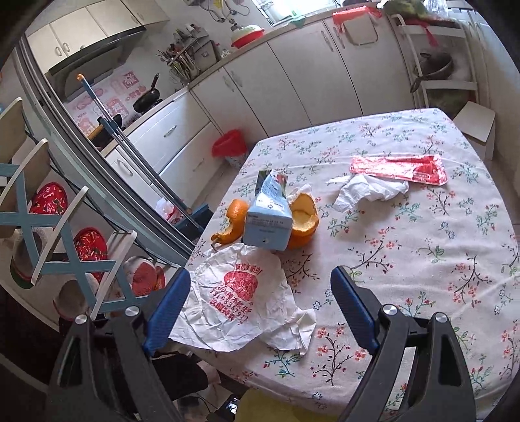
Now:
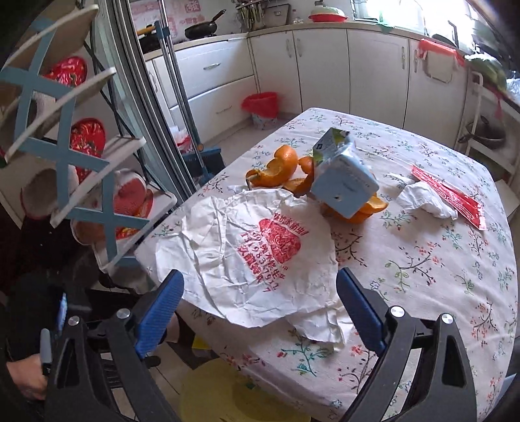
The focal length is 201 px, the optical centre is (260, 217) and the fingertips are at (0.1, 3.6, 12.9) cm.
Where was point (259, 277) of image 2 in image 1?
[231, 316]
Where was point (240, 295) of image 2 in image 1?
[220, 332]
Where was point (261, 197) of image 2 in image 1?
[220, 257]
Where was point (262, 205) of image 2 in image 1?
[223, 263]
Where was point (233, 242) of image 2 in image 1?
[206, 299]
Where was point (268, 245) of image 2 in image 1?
[232, 292]
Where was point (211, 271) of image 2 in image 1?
[197, 321]
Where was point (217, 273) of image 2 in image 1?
[201, 322]
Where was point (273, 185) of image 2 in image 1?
[233, 240]
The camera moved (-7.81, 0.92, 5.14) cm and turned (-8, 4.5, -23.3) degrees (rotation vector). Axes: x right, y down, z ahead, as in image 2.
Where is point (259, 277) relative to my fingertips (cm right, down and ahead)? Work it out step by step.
In image 1: (231, 316)
Lens distortion: too large to triangulate
Estimated depth: about 14.6 cm
Right of the camera: about 0.0 cm
Down from the camera: about 4.5 cm
Offset = (right, down, depth) - fingertips = (0.0, 4.5, 14.6) - (0.1, 3.6, 12.9) = (-0.1, 0.9, 1.7) cm
Between the fingers? maybe
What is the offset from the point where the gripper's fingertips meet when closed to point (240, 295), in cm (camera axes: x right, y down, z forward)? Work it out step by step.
In image 1: (220, 332)
Lens distortion: too large to triangulate
Estimated depth: about 13.1 cm
Right of the camera: about -1.3 cm
Down from the camera: about 5.4 cm
Offset = (right, down, depth) - fingertips = (-1.3, 5.4, 13.1) - (0.1, 3.6, 12.9) = (-1.4, 1.8, 0.2) cm
Between the fingers? maybe
